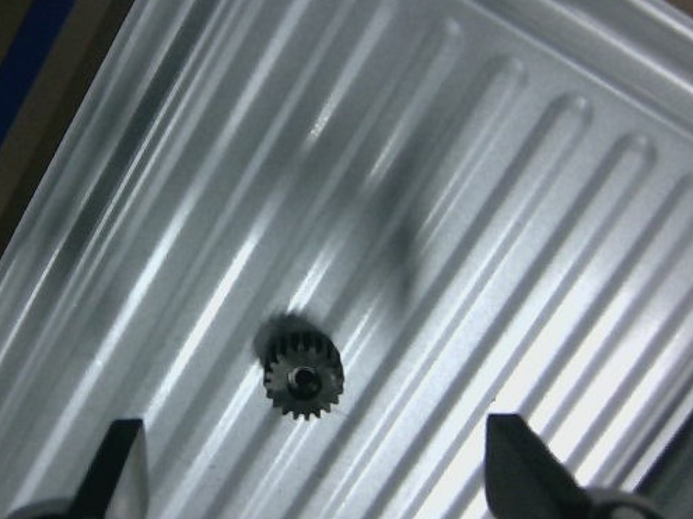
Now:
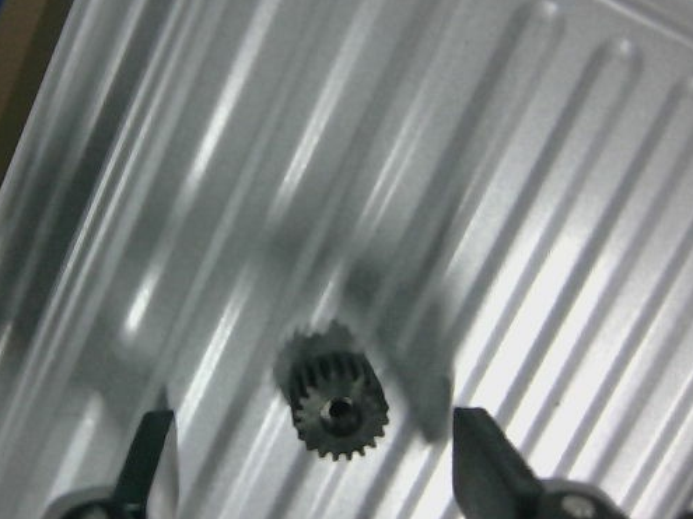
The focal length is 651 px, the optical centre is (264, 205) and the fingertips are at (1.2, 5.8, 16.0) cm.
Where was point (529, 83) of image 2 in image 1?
[493, 123]
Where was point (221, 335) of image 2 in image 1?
[214, 304]
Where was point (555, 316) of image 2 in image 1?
[498, 324]
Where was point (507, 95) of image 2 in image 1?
[473, 132]
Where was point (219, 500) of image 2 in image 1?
[197, 442]
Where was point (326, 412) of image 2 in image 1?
[292, 377]
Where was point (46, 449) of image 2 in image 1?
[61, 381]
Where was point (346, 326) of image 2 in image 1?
[318, 310]
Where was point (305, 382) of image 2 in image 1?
[277, 350]
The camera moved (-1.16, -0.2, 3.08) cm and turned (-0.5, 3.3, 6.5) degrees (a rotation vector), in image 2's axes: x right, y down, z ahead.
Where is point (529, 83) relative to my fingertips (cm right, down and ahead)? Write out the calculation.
Match in image 1: (493, 123)
Lens distortion: small
Without the rotation = (493, 123) rotated by (0.5, -3.3, -6.5) degrees = (441, 96)
Parallax in x = 441 − 529 = -88 px
Pixels from centre = 441 − 264 = 177 px
Depth = (focal length × move right − pixels from centre × move ahead) / parallax = (651 × (-1.16) − 177 × 3.08) / (-88) = (-755.16 − 545.16) / (-88) = -1300.32 / (-88) = 14.8 cm
Right of the camera = (x − centre x) × depth / focal length = (529 − 264) × 14.8 / 651 = 6.0 cm
Down from the camera = (y − centre y) × depth / focal length = (83 − 205) × 14.8 / 651 = -2.8 cm
Offset = (right, down, depth) − fingertips = (6.0, -2.8, 14.8) − (1.2, 5.8, 16.0) = (4.8, -8.6, -1.2) cm
Would closing now pinch that exact spot? no
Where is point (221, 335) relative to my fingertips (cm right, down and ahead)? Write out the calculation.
Match in image 1: (214, 304)
Lens distortion: small
Without the rotation = (214, 304) rotated by (0.5, -3.3, -6.5) degrees = (188, 306)
Parallax in x = 188 − 221 = -33 px
Pixels from centre = 188 − 264 = -76 px
Depth = (focal length × move right − pixels from centre × move ahead) / parallax = (651 × (-1.16) − (-76) × 3.08) / (-33) = (-755.16 − (-234.08)) / (-33) = -521.08 / (-33) = 15.8 cm
Right of the camera = (x − centre x) × depth / focal length = (221 − 264) × 15.8 / 651 = -1.0 cm
Down from the camera = (y − centre y) × depth / focal length = (335 − 205) × 15.8 / 651 = 3.2 cm
Offset = (right, down, depth) − fingertips = (-1.0, 3.2, 15.8) − (1.2, 5.8, 16.0) = (-2.2, -2.6, -0.2) cm
Would closing now pinch that exact spot? no
